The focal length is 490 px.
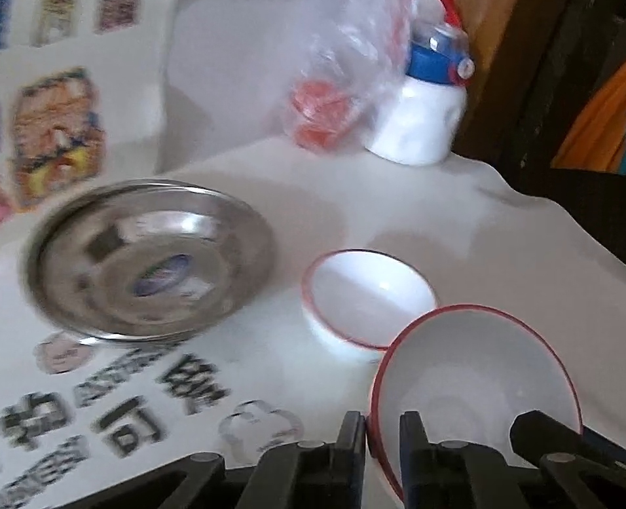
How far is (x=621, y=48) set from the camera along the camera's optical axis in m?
0.698

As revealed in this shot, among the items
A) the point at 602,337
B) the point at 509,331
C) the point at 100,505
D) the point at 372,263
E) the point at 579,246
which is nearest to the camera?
the point at 100,505

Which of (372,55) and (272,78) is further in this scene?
(272,78)

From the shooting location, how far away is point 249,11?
42.1cm

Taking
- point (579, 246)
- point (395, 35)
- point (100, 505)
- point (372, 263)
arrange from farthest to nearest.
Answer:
point (579, 246)
point (395, 35)
point (372, 263)
point (100, 505)

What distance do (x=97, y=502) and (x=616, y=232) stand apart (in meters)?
1.379

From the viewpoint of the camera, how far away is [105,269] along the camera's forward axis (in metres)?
0.323

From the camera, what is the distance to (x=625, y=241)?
1.215 m

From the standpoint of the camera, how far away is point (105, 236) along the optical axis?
0.339 metres

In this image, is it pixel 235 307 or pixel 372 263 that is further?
pixel 372 263

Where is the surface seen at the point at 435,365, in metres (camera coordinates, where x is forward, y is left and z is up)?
(0.175, -0.045, -0.041)

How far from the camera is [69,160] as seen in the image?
1.174 feet

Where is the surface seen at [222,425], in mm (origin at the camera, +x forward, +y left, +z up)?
(261, 53, -94)

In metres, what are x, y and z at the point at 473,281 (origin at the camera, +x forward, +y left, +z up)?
(0.399, -0.135, -0.022)

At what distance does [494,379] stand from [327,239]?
9.75 inches

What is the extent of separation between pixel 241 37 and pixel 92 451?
373 millimetres

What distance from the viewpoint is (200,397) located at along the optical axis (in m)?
0.273

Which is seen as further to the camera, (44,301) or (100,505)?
(44,301)

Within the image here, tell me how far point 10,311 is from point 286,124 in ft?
1.087

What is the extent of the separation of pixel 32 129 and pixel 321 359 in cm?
27.4

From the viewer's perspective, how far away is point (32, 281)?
0.275 meters

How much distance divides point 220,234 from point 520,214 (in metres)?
0.323

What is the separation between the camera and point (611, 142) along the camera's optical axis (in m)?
0.872
